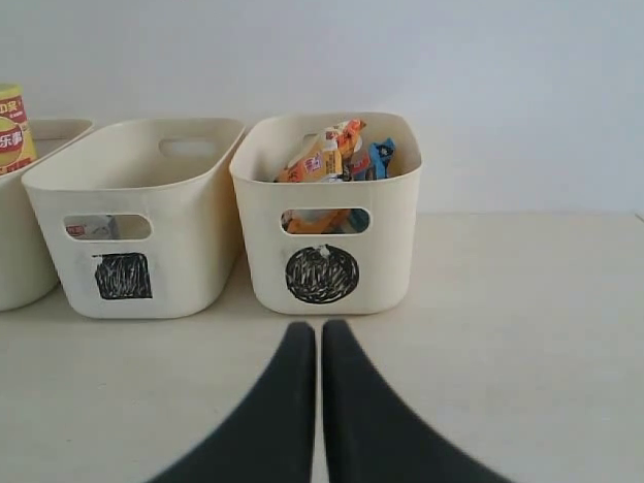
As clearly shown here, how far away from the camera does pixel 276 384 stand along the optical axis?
0.286 feet

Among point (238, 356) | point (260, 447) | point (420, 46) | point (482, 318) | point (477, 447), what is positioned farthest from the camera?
point (420, 46)

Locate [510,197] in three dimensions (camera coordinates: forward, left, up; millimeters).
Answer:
(666, -246, 57)

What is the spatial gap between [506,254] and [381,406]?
542 mm

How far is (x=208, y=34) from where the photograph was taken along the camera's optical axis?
23.27 inches

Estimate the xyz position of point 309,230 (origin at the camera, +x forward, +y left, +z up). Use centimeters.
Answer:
(48.8, 1.2, 1.0)

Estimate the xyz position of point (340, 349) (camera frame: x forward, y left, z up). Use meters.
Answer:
(0.101, -0.004, -0.021)

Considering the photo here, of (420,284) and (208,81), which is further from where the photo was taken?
(208,81)

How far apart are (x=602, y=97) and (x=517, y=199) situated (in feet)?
0.499

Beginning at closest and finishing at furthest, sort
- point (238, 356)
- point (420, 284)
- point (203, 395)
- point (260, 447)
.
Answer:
point (260, 447)
point (203, 395)
point (238, 356)
point (420, 284)

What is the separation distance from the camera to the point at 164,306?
0.489 meters

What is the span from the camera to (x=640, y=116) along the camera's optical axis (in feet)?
1.980

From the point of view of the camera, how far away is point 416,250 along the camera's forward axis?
600 millimetres

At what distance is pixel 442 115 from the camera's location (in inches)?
24.36

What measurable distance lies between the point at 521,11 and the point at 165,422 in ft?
1.773

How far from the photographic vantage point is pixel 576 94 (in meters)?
0.596

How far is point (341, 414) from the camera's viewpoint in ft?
0.260

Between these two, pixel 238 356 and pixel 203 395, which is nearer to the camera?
pixel 203 395

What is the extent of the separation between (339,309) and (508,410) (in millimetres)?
169

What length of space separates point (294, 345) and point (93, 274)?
42.3 centimetres

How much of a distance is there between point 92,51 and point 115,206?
287 mm

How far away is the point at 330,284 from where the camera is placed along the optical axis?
472 mm

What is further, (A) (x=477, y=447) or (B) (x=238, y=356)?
(B) (x=238, y=356)
